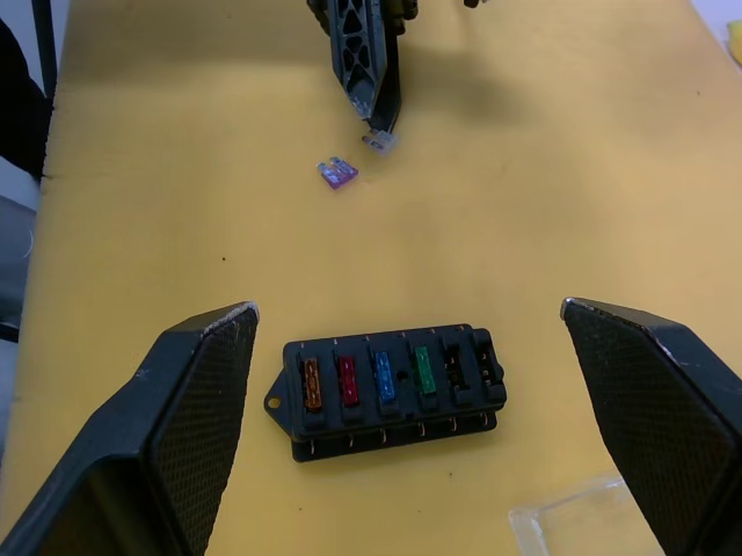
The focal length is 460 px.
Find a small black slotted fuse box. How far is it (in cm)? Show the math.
Pixel: (362, 393)
Edges: (264, 407), (501, 368)
Size in pixels = √((501 − 264)² + (407 − 368)²) = 240 px
Actual size ≈ 10.1 cm
Distance from the camera = focal length × actual size ÷ size in pixels = 460 × 10.1 ÷ 240 = 19.4 cm
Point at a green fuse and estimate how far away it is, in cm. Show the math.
Pixel: (421, 352)
Edges: (419, 348), (429, 393)
Size in pixels = √((429 − 419)² + (393 − 348)²) = 46 px
Actual size ≈ 1.9 cm
Distance from the camera = focal length × actual size ÷ size in pixels = 460 × 1.9 ÷ 46 = 19.0 cm
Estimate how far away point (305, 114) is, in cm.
26.5
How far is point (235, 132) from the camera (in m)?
0.25
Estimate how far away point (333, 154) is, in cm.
25.8
